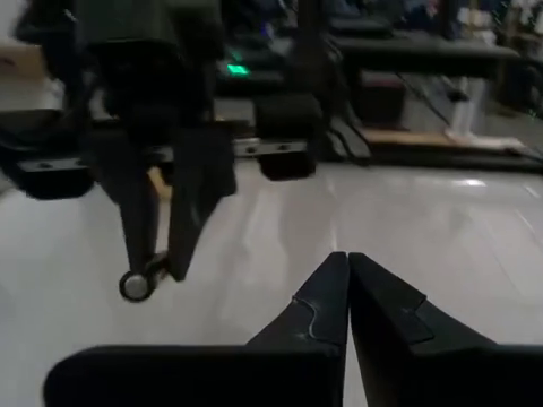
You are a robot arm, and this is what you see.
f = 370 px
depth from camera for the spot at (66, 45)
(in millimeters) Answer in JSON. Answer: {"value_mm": 528}
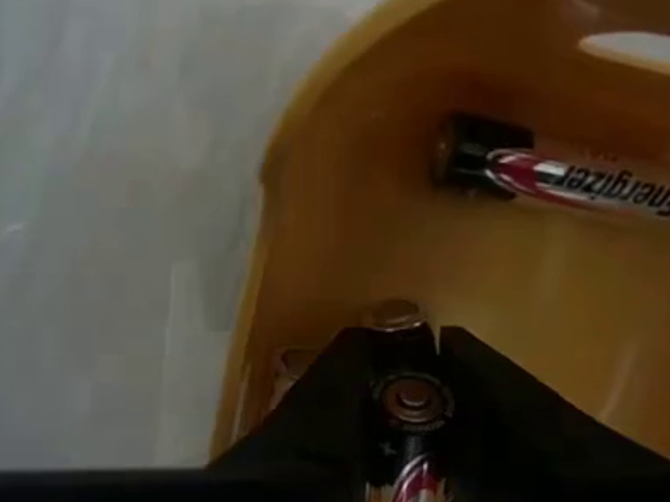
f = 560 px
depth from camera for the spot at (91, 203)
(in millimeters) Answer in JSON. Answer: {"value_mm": 111}
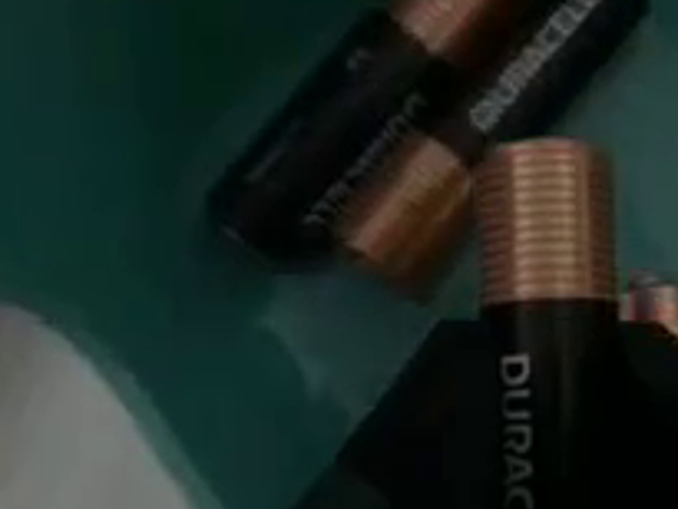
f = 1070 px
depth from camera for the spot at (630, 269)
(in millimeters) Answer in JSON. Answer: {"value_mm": 134}
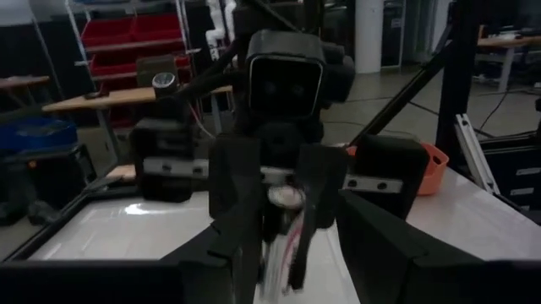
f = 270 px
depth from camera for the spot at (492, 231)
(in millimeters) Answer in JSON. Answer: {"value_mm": 359}
